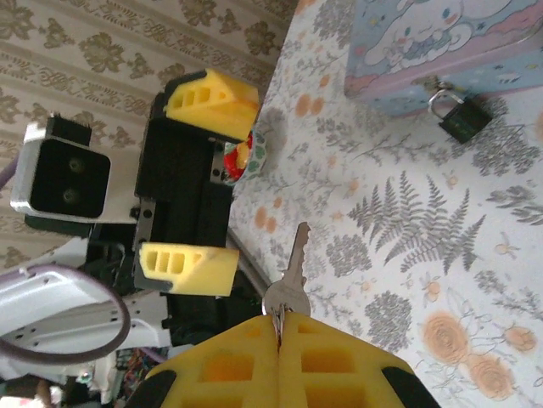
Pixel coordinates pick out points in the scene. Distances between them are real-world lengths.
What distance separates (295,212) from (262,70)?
377 mm

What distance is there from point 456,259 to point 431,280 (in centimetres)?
3.1

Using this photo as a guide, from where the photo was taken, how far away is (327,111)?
1.580 feet

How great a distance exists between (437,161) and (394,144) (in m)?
0.06

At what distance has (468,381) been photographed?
0.26 meters

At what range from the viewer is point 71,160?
0.19 m

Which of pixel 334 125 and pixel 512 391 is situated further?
pixel 334 125

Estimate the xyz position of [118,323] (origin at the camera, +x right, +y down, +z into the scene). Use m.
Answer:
(-0.197, 0.151, 0.415)

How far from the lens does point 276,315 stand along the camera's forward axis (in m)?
0.09

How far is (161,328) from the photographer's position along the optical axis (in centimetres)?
42.3

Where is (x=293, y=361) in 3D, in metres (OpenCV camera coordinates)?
(0.004, 0.031, 0.065)

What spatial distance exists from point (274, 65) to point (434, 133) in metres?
0.49

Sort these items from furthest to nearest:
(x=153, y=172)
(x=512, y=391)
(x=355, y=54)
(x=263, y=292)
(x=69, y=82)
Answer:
(x=69, y=82), (x=263, y=292), (x=355, y=54), (x=512, y=391), (x=153, y=172)

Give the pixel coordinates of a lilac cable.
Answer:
(63, 268)

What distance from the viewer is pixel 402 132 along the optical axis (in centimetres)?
36.3

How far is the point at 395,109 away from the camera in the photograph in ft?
1.14

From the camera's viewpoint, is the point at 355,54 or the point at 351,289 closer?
the point at 355,54

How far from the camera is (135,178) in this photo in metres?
0.22
